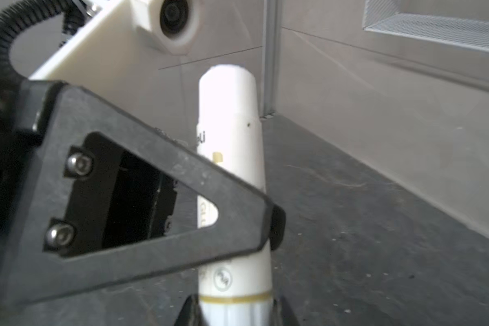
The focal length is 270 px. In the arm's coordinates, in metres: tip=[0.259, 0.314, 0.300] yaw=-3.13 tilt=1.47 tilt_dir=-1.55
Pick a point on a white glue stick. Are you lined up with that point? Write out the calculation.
White glue stick: at (236, 283)
Going straight down, the gripper lands at: (236, 308)
Error right in the image ≈ 0.001 m
Error up in the image ≈ -0.003 m
Image right, in the arm's axes = (cos(yaw), sin(yaw)) = (cos(-3.13), sin(-3.13)) = (-1.000, -0.012)
Image up, in the arm's axes = (-sin(yaw), cos(yaw)) = (0.012, -1.000)
Move = error right × image right + error up × image up = 0.001 × (-1.000, -0.012) + (-0.003) × (0.012, -1.000) = (-0.001, 0.003) m
Goal = tip + move = (0.259, 0.314) + (-0.001, 0.003) = (0.258, 0.317) m
Distance to move = √((-0.001)² + 0.003²) = 0.003 m
Lined up (within 0.02 m)? 0.003 < 0.02, so yes
